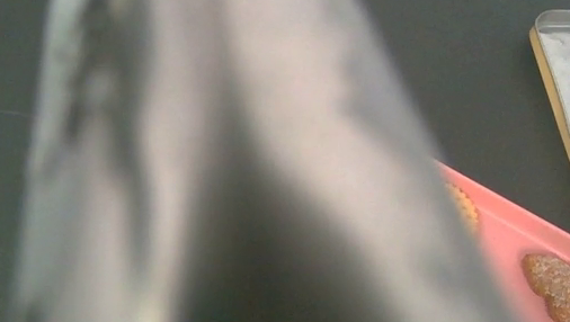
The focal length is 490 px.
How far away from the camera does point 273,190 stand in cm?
30.2

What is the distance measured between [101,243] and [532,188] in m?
0.263

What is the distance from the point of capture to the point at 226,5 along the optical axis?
38.2cm

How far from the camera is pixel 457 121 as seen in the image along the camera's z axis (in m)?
0.340

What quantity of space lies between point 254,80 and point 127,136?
0.317 ft

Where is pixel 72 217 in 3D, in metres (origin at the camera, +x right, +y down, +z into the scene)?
(-0.133, 0.036, 0.294)

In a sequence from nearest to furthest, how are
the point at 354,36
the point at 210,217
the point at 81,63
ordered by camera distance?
the point at 210,217 < the point at 81,63 < the point at 354,36

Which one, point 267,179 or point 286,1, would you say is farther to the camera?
point 286,1

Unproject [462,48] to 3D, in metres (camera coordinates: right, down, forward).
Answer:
(0.129, -0.083, 0.374)

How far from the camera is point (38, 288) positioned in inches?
10.47

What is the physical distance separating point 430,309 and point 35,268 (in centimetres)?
22.2

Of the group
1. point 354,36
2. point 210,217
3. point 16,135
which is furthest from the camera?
point 354,36

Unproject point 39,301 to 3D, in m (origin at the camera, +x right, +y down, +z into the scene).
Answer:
(-0.137, 0.079, 0.263)

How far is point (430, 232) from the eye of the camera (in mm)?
297

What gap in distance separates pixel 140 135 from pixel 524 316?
0.246 meters

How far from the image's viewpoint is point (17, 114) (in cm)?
32.3

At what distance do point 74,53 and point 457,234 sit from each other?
29.2cm

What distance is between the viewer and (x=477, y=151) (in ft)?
1.079

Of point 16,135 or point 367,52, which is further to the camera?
point 367,52

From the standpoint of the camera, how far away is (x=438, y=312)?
27.7 centimetres

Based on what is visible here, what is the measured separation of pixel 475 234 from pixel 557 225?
0.050 meters

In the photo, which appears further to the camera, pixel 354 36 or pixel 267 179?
pixel 354 36

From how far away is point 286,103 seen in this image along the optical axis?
0.339 metres
